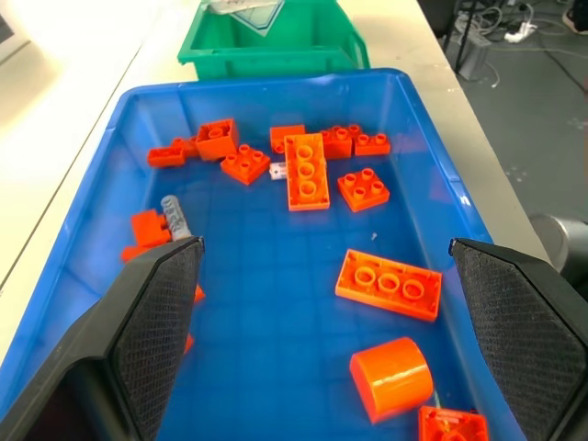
(1) From where this photo was taken, how far away is the battery at (173, 215)? I need it in centimetres. Answer in JSON.
Solution: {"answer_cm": 25.7}
(2) From where this photo was taken, how far away is the spot at pixel (124, 154)? I need it in centimetres. Answer in JSON.
Solution: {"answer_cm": 26.4}
(3) From where this photo was taken, how far away is the spot at pixel (532, 319)? I need it in centimetres. Answer in JSON.
Solution: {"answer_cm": 6.5}
(4) From where this photo was taken, how far away is the spot at pixel (138, 128)? I need it in centimetres. Answer in JSON.
Solution: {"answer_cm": 28.8}
(5) From where this photo was taken, how far away is the spot at pixel (17, 381)? I need it in centimetres. Answer in JSON.
Solution: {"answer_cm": 15.0}
(6) From where this photo was taken, how far away is the spot at pixel (26, 362)? I need it in centimetres. Answer in JSON.
Solution: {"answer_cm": 15.6}
(7) Along the viewing direction, how far away is the spot at pixel (539, 359)? I need it in centimetres. Answer in JSON.
Solution: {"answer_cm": 6.3}
(8) Estimate the camera's range to the spot at pixel (489, 263). I need it in centimetres. Answer in JSON.
Solution: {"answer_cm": 8.0}
